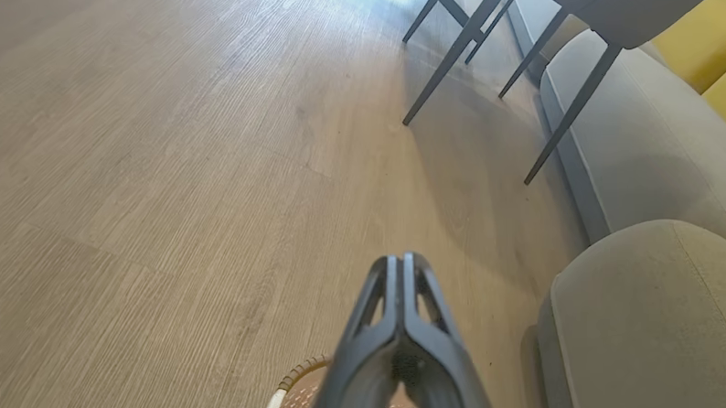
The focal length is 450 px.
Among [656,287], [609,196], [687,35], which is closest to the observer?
[656,287]

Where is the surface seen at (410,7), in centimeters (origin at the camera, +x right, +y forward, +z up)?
(18.0, 170.8, 75.2)

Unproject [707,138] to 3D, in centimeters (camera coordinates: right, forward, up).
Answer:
(85.1, 101.7, 16.4)

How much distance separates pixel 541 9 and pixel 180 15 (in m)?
1.548

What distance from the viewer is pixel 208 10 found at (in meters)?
1.079

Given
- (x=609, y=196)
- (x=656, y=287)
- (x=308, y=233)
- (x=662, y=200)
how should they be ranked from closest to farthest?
(x=656, y=287)
(x=308, y=233)
(x=662, y=200)
(x=609, y=196)

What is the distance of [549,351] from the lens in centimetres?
68.7

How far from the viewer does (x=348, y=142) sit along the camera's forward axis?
38.21 inches

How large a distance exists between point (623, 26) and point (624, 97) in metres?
0.320

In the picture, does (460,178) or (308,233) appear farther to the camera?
(460,178)

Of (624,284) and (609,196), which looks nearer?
(624,284)

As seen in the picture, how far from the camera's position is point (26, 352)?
0.473m

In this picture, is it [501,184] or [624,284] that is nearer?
[624,284]

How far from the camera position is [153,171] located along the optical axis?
0.704 meters

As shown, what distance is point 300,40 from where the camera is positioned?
3.827 feet

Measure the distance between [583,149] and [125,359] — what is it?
118.9cm

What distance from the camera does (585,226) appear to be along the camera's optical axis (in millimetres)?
1158

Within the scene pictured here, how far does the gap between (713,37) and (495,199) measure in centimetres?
144.6

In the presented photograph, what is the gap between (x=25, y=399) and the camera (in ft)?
1.453

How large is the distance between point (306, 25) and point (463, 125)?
50.8 cm

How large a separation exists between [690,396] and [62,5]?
45.70 inches

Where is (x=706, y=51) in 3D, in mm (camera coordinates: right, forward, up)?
(1412, 1690, 633)

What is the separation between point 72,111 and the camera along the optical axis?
0.721 m
